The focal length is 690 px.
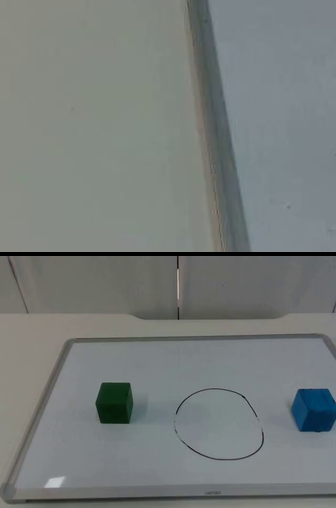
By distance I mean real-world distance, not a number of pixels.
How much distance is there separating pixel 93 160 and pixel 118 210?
0.05 meters

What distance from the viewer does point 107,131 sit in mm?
515

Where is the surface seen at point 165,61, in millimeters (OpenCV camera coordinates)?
(-2, -52, 568)

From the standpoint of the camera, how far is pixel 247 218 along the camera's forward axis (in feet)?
1.51

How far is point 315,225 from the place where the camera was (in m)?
0.46

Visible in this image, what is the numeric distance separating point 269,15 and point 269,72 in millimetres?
72

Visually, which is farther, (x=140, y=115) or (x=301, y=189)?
(x=140, y=115)

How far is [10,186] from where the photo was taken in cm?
47.6

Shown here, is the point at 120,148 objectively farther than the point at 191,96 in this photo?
No

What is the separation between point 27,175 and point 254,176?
0.521ft

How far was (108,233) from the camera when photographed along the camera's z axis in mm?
452

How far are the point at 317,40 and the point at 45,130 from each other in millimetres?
235

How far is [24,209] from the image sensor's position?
0.46 m

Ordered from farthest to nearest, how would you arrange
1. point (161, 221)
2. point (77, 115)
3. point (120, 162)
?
point (77, 115), point (120, 162), point (161, 221)

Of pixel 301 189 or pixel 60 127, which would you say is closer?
pixel 301 189

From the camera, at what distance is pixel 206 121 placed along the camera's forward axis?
0.52m

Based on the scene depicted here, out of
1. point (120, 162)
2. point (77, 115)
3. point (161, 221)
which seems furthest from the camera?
point (77, 115)

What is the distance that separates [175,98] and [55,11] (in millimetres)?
148

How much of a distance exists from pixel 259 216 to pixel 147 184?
0.261 feet

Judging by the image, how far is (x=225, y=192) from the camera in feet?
1.56

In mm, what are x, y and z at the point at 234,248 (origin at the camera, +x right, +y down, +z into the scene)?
(42, 78, 445)

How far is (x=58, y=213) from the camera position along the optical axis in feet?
1.51

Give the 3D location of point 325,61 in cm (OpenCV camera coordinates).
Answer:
(12.4, -5.0, 56.7)
